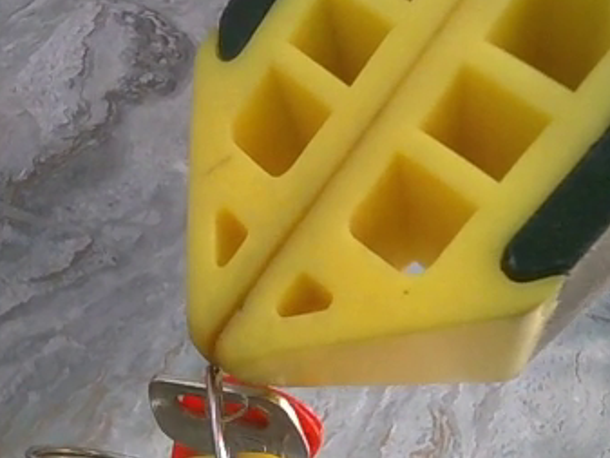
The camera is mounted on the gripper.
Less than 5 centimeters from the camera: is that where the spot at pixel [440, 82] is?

no

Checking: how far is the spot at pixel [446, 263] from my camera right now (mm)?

Looks like 73 millimeters.

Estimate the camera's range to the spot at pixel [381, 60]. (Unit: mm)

The camera is 78 millimeters from the spot at pixel [381, 60].

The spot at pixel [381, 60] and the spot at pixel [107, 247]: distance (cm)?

Close to 30.0 centimeters.

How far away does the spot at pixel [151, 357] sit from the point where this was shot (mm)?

About 317 millimeters from the camera.

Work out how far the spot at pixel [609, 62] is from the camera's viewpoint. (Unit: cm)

Maybe 6.9 centimeters.

